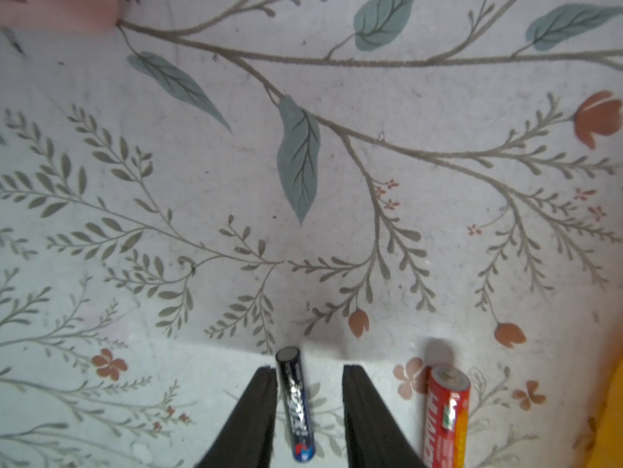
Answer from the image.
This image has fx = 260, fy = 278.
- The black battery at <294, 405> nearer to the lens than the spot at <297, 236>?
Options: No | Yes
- Yes
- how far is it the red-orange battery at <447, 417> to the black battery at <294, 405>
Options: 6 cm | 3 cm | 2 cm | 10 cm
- 6 cm
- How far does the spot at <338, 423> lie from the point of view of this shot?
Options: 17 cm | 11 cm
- 11 cm
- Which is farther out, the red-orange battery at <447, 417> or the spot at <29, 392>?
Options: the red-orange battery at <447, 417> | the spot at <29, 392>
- the spot at <29, 392>
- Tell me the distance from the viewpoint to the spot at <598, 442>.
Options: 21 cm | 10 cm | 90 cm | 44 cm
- 10 cm
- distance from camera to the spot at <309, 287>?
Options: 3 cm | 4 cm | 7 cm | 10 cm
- 10 cm
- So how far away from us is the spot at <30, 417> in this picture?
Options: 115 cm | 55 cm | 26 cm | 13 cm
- 13 cm
